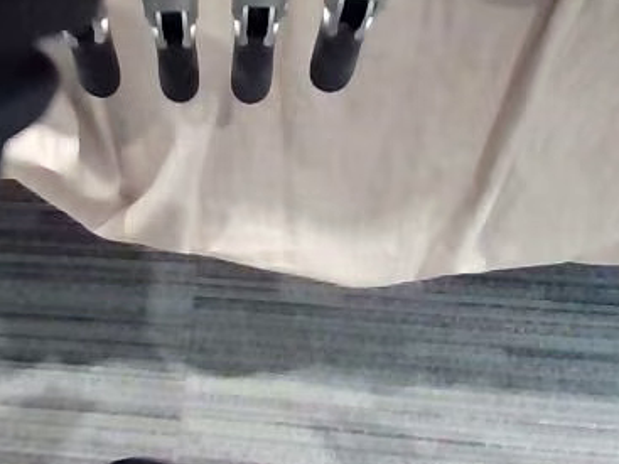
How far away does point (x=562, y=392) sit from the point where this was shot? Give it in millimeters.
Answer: Maybe 598 mm.
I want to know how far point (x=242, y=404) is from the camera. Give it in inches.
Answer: Estimated at 22.2 in.
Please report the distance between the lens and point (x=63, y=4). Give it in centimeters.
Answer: Roughly 6.3 cm from the viewpoint.
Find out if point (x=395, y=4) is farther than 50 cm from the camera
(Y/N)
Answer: N
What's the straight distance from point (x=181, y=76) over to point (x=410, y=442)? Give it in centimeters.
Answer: I get 49.7 cm.
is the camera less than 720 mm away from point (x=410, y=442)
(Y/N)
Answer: Y
